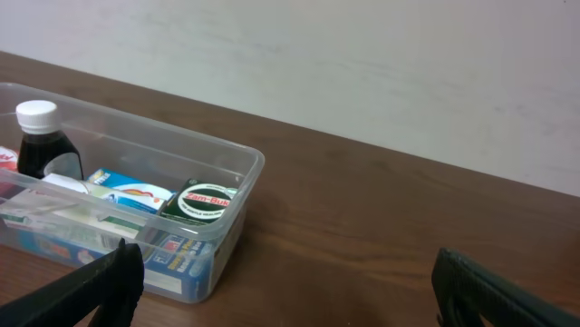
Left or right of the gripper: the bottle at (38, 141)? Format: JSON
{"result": "left"}
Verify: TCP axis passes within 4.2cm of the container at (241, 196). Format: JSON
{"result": false}
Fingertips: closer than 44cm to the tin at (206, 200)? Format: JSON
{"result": true}
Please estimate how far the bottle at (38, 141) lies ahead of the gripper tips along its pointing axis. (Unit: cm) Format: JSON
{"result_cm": 18.8}
